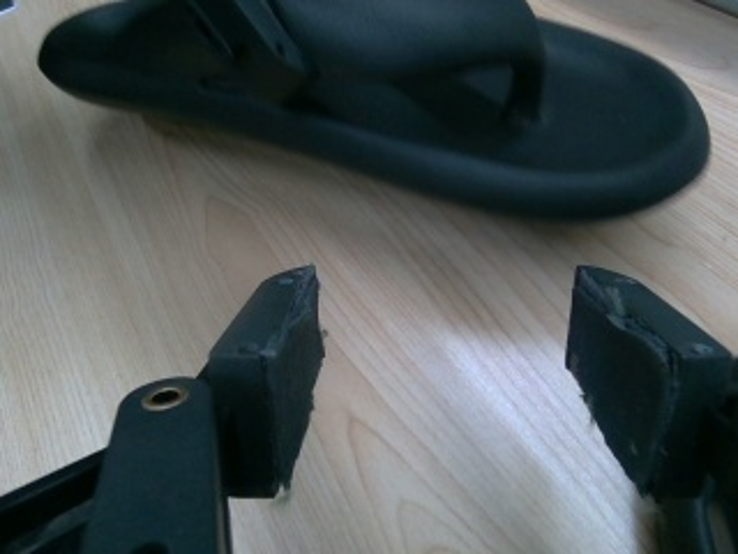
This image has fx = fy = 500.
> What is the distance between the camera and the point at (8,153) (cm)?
28.9 cm
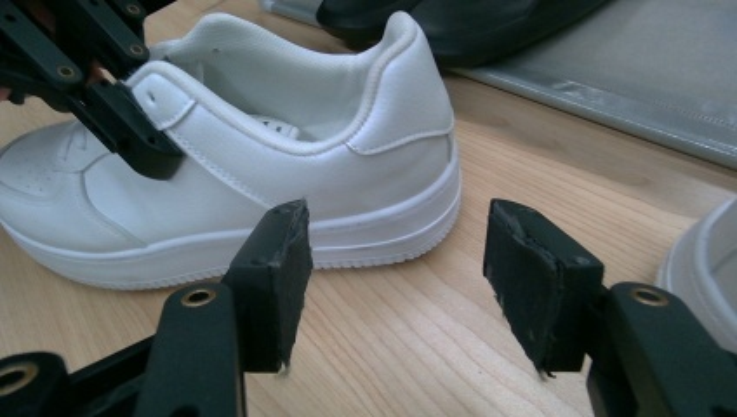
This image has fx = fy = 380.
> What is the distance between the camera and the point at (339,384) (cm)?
16.6 cm
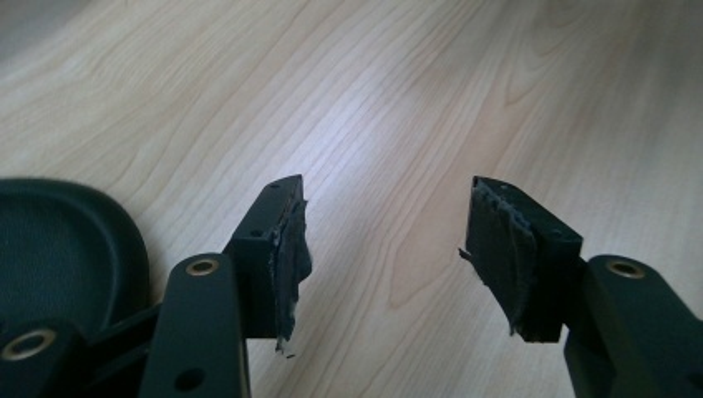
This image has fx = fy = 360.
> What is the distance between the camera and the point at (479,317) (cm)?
15.0 cm
